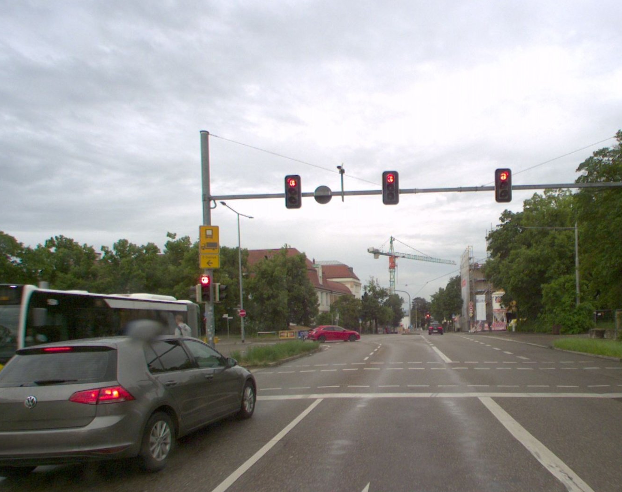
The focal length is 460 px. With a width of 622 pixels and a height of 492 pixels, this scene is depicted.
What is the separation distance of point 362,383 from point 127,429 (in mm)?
6762

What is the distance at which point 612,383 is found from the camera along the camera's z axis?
359 inches

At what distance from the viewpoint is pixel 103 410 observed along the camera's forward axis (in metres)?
4.51

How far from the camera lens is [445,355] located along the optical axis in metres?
18.1

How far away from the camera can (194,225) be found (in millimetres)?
15769

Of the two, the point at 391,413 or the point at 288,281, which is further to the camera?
the point at 288,281

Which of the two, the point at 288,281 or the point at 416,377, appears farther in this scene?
the point at 288,281

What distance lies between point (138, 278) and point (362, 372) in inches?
2120

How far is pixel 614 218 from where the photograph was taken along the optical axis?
66.4 feet

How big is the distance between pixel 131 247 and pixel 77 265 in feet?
58.1

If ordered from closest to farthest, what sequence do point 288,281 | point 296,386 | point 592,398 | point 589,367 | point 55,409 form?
1. point 55,409
2. point 592,398
3. point 296,386
4. point 589,367
5. point 288,281

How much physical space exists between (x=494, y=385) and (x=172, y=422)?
23.6 ft

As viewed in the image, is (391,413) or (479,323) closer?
(391,413)

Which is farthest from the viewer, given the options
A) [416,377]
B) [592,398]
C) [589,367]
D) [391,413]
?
[589,367]

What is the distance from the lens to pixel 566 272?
1574 inches

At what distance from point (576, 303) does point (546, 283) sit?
673cm

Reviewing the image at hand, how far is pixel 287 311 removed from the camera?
6231 centimetres

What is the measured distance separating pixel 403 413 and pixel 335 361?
10.9 m

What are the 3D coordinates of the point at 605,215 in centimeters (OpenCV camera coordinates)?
(1616, -179, 2309)

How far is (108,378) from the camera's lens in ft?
15.7

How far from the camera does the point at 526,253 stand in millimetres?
40986

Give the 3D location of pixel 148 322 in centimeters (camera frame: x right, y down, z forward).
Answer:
(-645, 320, 1997)

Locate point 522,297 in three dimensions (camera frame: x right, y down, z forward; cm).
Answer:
(2141, 491, 4281)
